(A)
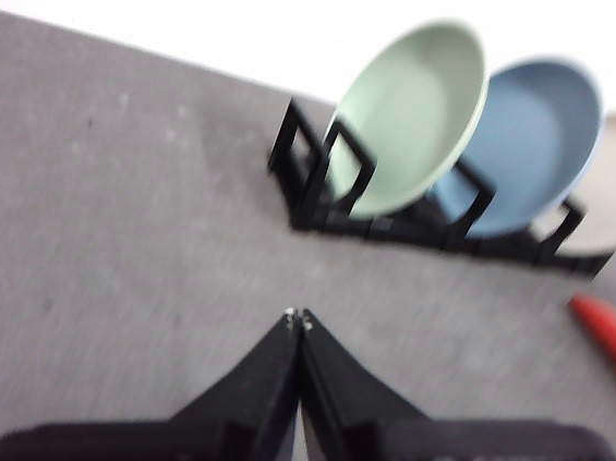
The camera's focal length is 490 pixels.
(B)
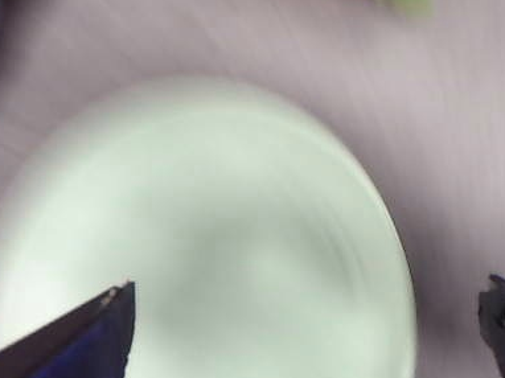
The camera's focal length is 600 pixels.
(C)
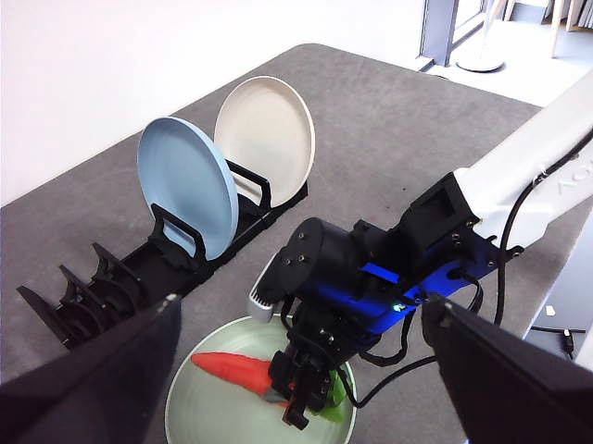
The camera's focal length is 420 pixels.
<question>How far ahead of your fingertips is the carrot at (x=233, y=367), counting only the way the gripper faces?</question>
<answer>~0.260 m</answer>
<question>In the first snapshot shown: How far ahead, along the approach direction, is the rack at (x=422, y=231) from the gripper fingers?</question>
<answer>~0.353 m</answer>
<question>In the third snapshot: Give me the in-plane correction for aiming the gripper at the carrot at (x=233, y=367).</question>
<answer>Left by 0.077 m; down by 0.238 m</answer>
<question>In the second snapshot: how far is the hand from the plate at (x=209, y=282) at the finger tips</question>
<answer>~0.164 m</answer>
